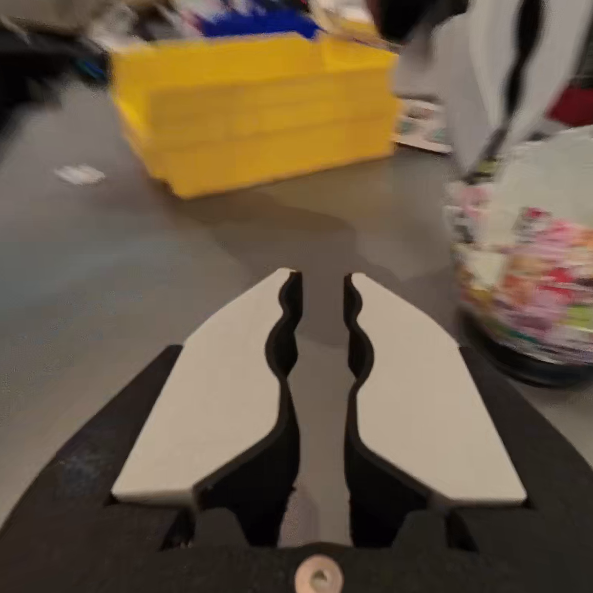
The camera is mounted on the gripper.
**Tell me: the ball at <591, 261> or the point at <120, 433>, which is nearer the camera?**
The point at <120, 433>

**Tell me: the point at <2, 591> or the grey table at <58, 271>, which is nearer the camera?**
The point at <2, 591>

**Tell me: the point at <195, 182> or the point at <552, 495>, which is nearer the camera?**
The point at <552, 495>

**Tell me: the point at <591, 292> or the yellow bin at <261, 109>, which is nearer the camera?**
The point at <591, 292>

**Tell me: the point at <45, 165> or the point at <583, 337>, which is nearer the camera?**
The point at <583, 337>

